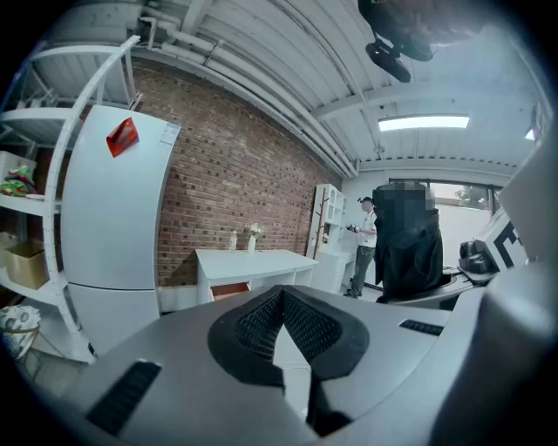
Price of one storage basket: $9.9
<question>Please tell me the depth of the point seen at (227, 289) as seen from the camera. Answer in m.</question>
<answer>0.87</answer>
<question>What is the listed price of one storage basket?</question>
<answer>$9.9</answer>
<question>camera to point (323, 275) distance pls
Answer in m.</question>
<answer>1.94</answer>
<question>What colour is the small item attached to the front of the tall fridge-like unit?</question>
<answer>Red</answer>
<question>Measure how much further back point (298, 205) is relative to the white table seen at (253, 259). Answer in m.</question>
<answer>0.87</answer>
<question>what depth is point (196, 182) at
Answer in m.</question>
<answer>1.06</answer>
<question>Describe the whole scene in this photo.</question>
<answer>A wide-angle view shows an indoor room with a brick wall, a white ceiling with exposed pipes, and a tall white fridge-like unit beside white shelving. A white table stands against the wall, and a person stands in the background near a large dark-draped shape. Dark gripper fingers are visible at the bottom centre.</answer>
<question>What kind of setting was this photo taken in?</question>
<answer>It was taken in an indoor workspace-like room with a brick wall and exposed ceiling pipes.</answer>
